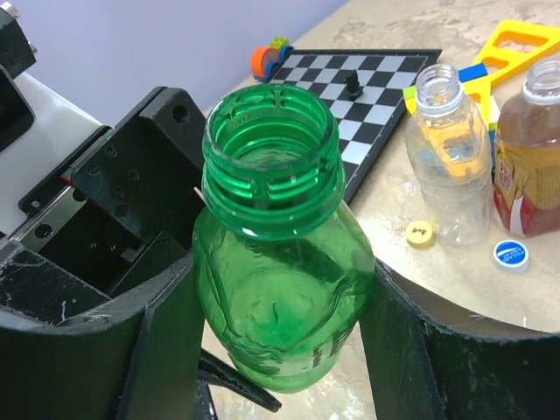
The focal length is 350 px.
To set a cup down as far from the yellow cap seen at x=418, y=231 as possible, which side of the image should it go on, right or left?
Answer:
Left.
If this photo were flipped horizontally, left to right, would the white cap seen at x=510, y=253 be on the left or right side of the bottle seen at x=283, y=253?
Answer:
Left.
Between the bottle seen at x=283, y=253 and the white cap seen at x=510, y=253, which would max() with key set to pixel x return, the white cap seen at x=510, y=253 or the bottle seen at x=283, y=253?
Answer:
The white cap.
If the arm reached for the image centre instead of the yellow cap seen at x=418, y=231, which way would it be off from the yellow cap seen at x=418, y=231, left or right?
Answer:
Left.
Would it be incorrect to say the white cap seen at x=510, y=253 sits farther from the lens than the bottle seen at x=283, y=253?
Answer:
No.
